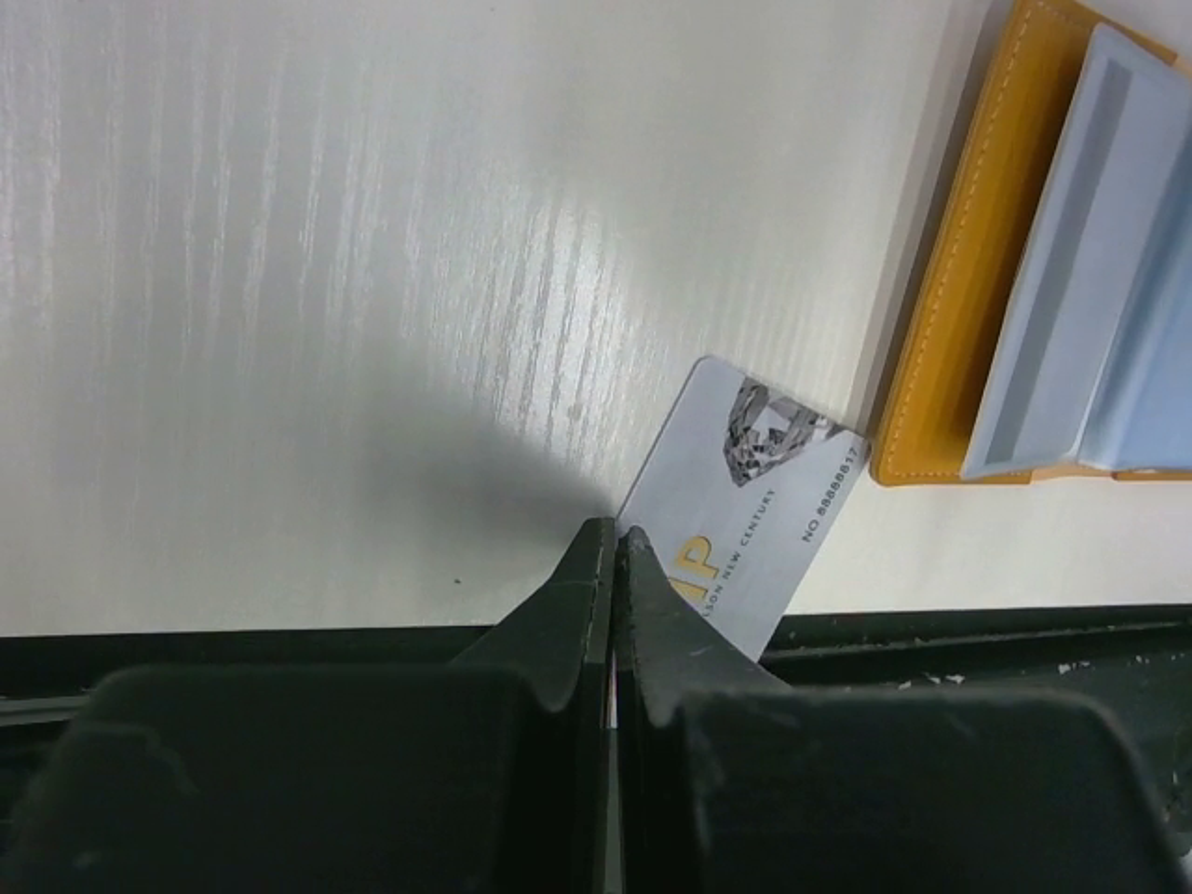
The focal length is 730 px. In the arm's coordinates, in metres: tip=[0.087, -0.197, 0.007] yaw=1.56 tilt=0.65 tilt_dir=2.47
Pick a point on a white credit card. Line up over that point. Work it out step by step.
White credit card: at (742, 485)
Going straight down, the gripper lands at: (607, 539)
Offset right in the picture: about 0.032 m
Offset up in the picture: about 0.006 m
Picture right, in the arm's axes = (cos(yaw), sin(yaw)) = (cos(1.56), sin(1.56)) = (0.011, 1.000)
Picture up, in the arm's axes = (-sin(yaw), cos(yaw)) = (-1.000, 0.011)
Move = offset right * picture right + offset up * picture up = 0.032 * (0.011, 1.000) + 0.006 * (-1.000, 0.011) = (-0.006, 0.032) m
Target = tip + move = (0.087, -0.197) + (-0.006, 0.032) = (0.081, -0.165) m
Distance to move = sqrt((-0.006)^2 + 0.032^2) = 0.033 m
Lined up before moving (within 0.02 m)? 0.033 >= 0.02, so no
